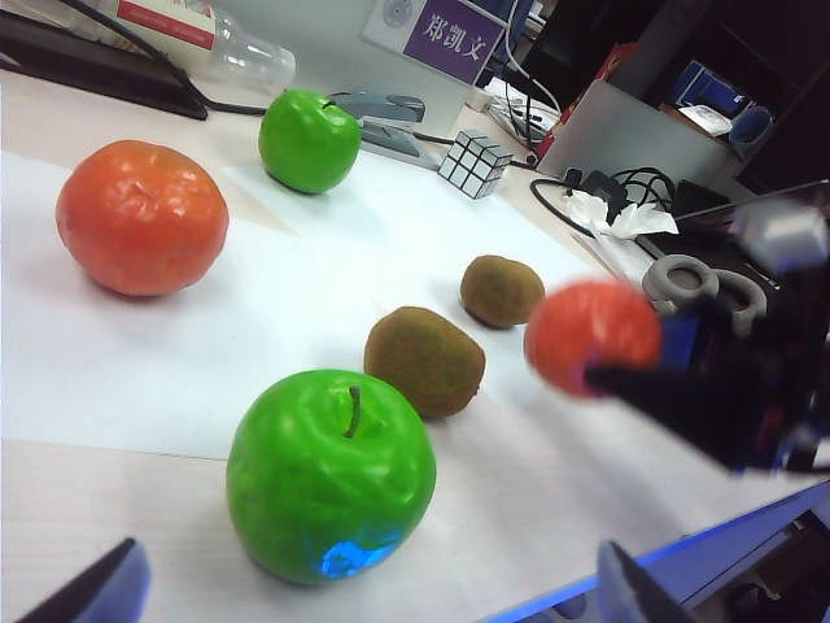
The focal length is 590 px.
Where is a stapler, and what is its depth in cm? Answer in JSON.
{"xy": [387, 117], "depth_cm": 66.8}
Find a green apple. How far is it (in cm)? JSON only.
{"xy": [309, 136], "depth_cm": 45.9}
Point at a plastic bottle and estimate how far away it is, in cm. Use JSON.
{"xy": [202, 39], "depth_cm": 54.9}
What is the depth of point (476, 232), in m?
0.627
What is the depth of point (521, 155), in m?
1.019
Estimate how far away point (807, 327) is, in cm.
29.7
